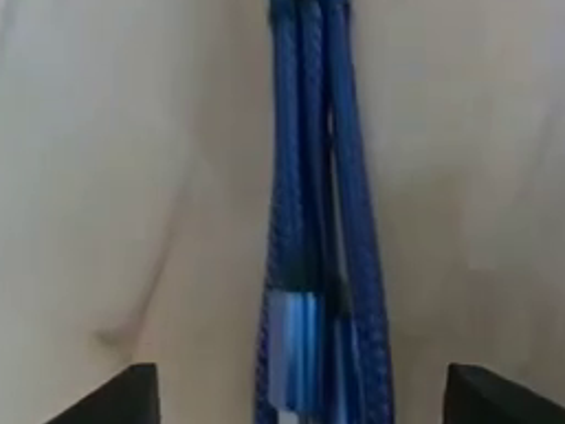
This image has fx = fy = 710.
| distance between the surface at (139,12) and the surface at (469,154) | 6.0 centimetres. |
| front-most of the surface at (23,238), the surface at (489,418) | The surface at (489,418). |
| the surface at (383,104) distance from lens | 11.7 centimetres. |
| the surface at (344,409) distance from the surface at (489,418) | 2.2 centimetres. |
